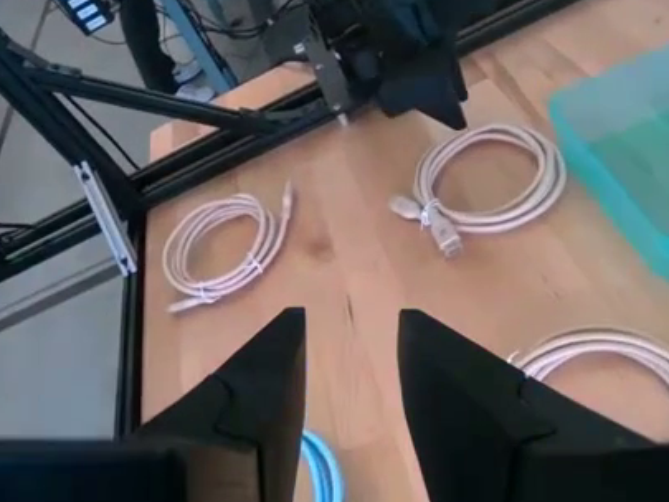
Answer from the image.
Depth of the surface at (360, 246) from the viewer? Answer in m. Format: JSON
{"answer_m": 0.547}

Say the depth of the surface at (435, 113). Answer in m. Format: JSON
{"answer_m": 0.516}

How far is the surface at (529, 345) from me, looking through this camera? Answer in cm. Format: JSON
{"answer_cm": 42.4}

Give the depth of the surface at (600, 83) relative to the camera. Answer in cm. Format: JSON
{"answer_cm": 48.4}

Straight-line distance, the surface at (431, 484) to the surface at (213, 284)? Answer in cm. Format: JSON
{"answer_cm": 50.2}

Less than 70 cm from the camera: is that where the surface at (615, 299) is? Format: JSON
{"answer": true}

